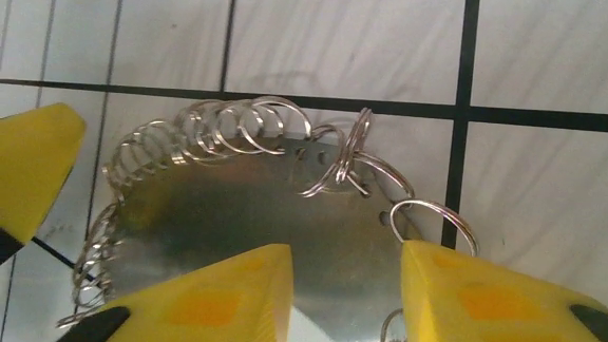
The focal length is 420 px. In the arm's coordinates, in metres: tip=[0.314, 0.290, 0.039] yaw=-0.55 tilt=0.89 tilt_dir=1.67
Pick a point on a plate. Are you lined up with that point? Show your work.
Plate: at (243, 200)
Where the gripper would land if it went straight down: (400, 251)
Error right in the picture ~ -0.063 m
Error up in the picture ~ 0.014 m
Picture right, in the arm's axes = (cos(yaw), sin(yaw)) = (cos(-0.55), sin(-0.55)) = (0.853, -0.523)
Picture up, in the arm's axes = (-sin(yaw), cos(yaw)) = (0.523, 0.853)
Move = error right * picture right + error up * picture up = -0.063 * (0.853, -0.523) + 0.014 * (0.523, 0.853) = (-0.046, 0.045) m
Target = tip + move = (0.314, 0.290) + (-0.046, 0.045) = (0.268, 0.335) m
Length of the move = sqrt((-0.046)**2 + 0.045**2) = 0.064 m
Lined up (within 0.02 m)? 0.064 >= 0.02, so no
